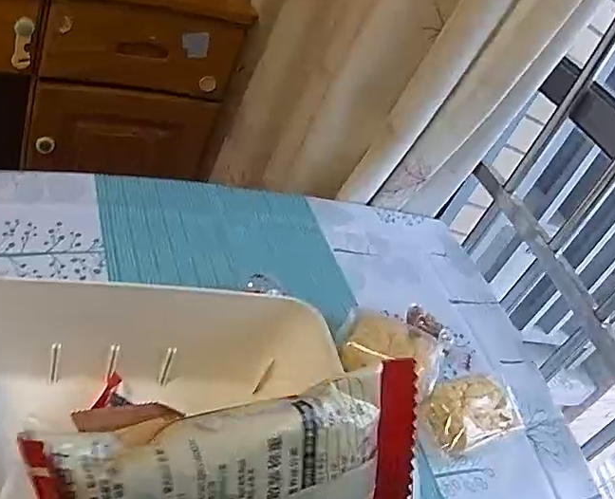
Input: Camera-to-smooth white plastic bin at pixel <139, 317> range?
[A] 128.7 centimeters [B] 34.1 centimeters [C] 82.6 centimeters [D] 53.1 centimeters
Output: B
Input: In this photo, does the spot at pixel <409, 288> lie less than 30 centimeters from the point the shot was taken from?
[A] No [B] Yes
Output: A
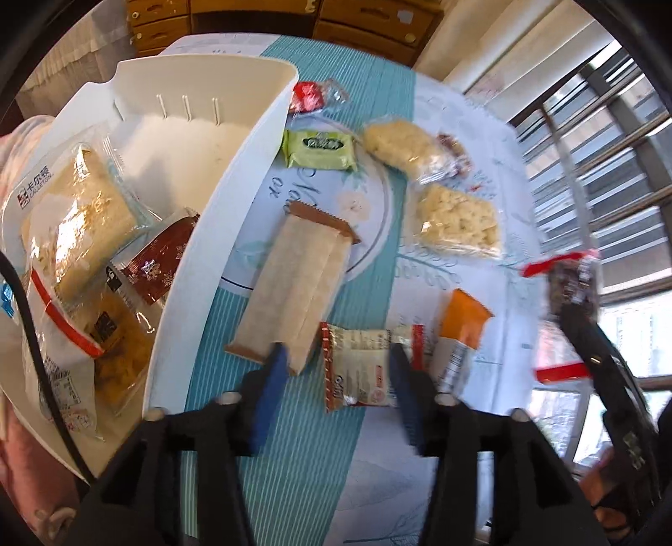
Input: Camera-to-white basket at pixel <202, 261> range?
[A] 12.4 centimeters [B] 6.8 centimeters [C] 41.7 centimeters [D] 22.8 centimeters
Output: A
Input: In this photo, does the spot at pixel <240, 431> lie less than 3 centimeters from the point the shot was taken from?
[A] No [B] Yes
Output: A
